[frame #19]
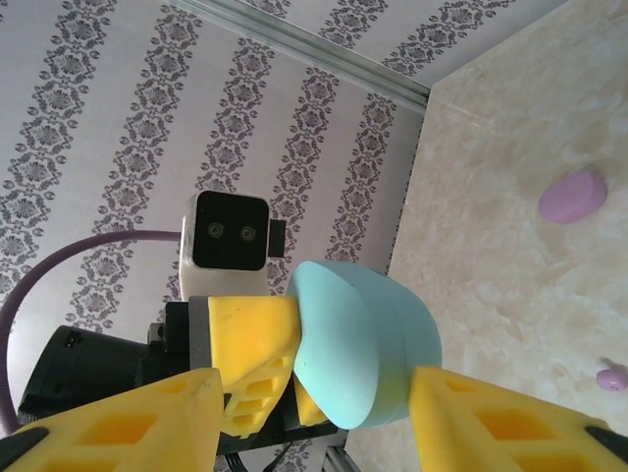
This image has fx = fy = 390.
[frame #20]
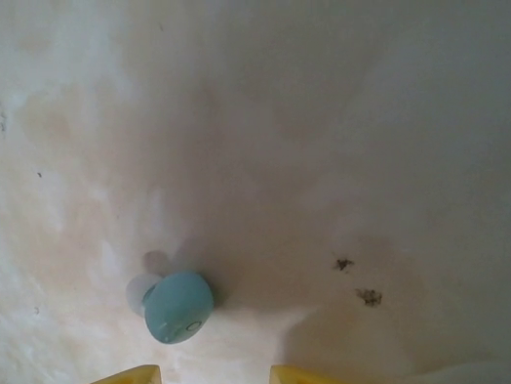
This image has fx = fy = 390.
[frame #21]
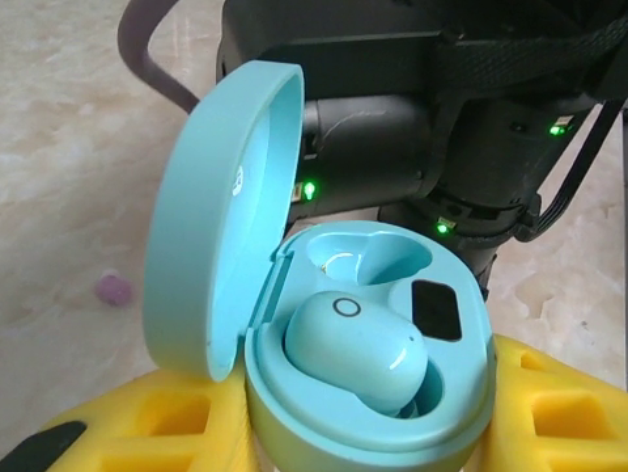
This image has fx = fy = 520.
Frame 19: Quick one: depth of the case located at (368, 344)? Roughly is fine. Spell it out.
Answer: ten centimetres
